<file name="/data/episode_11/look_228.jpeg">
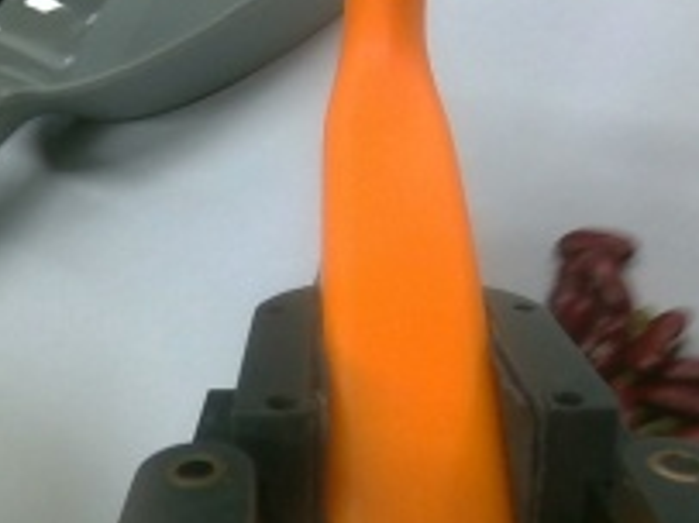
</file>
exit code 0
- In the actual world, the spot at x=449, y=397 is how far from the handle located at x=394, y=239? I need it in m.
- Approximately 0.021 metres
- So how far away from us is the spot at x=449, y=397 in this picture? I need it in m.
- Approximately 0.083 metres
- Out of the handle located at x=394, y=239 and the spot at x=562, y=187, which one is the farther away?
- The spot at x=562, y=187
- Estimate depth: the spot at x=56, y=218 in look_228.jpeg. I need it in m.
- Approximately 0.268 metres
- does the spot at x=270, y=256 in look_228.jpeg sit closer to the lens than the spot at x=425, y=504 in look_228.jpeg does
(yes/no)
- No
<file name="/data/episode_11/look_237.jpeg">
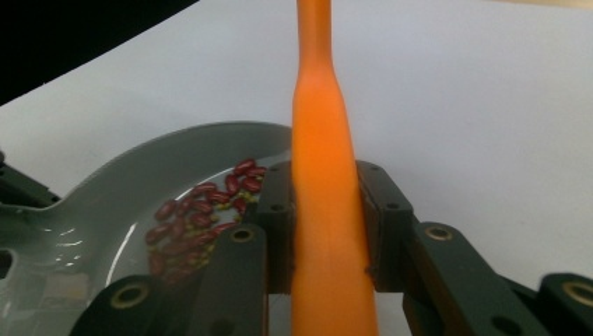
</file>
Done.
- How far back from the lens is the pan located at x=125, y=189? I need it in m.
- Approximately 0.187 metres
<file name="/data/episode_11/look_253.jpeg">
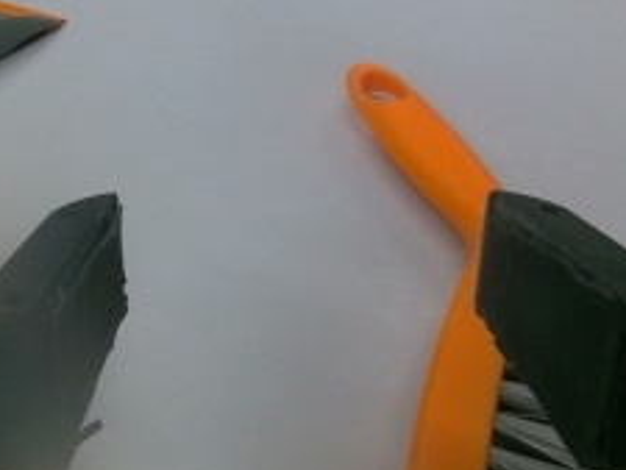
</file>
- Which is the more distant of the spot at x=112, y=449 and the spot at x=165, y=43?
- The spot at x=165, y=43
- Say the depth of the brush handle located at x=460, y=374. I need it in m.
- Approximately 0.153 metres
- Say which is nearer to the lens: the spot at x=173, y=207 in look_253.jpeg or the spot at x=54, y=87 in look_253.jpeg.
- The spot at x=173, y=207 in look_253.jpeg
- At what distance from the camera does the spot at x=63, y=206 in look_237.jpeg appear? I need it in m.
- Approximately 0.172 metres
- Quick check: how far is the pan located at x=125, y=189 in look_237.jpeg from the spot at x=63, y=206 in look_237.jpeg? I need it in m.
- Approximately 0.032 metres
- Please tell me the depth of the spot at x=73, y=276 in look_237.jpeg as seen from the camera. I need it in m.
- Approximately 0.164 metres
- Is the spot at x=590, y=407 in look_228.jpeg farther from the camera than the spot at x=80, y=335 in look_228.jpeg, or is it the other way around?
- The spot at x=80, y=335 in look_228.jpeg
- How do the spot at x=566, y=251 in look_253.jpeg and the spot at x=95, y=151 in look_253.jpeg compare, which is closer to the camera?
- The spot at x=566, y=251 in look_253.jpeg
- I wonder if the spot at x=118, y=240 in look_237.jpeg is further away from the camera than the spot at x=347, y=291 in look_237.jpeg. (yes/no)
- Yes
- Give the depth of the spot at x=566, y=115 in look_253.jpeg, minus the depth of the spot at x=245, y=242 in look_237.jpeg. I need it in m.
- 0.164 metres
